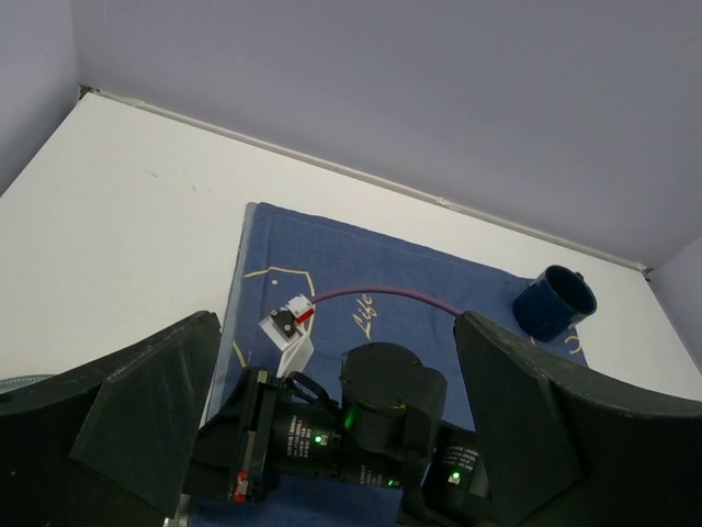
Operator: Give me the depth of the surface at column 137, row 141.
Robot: 0.59 metres
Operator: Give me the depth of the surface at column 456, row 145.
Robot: 0.72 metres
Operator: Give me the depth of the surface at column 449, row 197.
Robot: 0.81 metres
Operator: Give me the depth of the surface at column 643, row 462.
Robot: 0.06 metres
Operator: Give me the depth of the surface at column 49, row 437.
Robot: 0.07 metres
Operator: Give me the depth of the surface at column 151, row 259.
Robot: 0.48 metres
